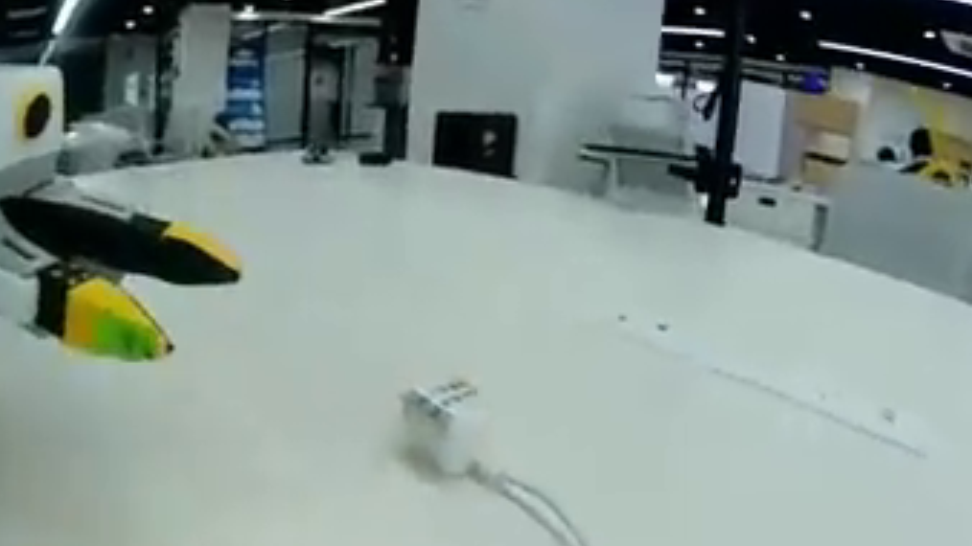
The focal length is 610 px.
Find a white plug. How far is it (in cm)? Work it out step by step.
Location: (444, 426)
Edge pixels: (442, 383), (442, 475)
Size in pixels = 475 - 383 = 92 px
True size: about 4.3 cm
Distance = focal length * true size / size in pixels = 610 * 4.3 / 92 = 28.5 cm
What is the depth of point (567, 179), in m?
2.972
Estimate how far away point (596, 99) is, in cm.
293.9
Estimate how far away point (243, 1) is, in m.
4.959
